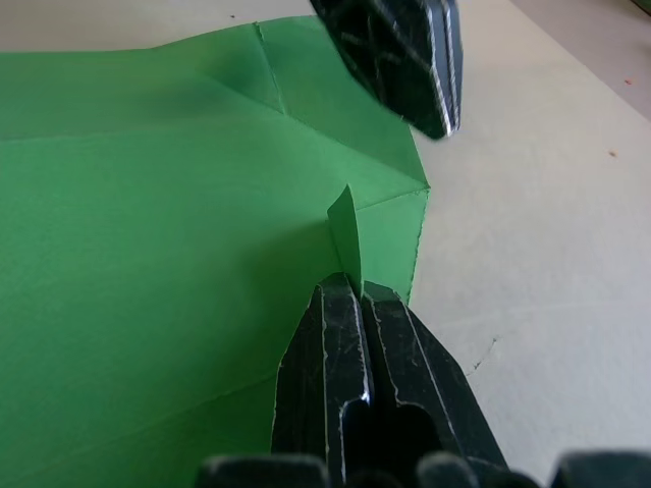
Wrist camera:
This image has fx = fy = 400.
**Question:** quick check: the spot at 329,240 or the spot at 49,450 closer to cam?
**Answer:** spot at 49,450

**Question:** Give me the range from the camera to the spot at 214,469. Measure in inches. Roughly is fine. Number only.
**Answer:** 2

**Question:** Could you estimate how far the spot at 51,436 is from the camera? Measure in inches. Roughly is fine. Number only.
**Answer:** 3

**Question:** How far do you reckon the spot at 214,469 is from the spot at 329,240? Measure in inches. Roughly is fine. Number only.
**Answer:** 3

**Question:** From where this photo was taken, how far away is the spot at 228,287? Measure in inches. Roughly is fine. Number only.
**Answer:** 4

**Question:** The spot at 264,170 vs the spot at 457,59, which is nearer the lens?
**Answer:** spot at 457,59

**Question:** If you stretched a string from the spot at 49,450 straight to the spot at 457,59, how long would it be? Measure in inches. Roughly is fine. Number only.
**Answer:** 5

